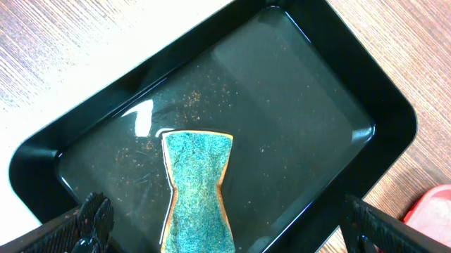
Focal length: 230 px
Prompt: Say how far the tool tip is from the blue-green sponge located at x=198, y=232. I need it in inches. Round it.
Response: 3 inches away.

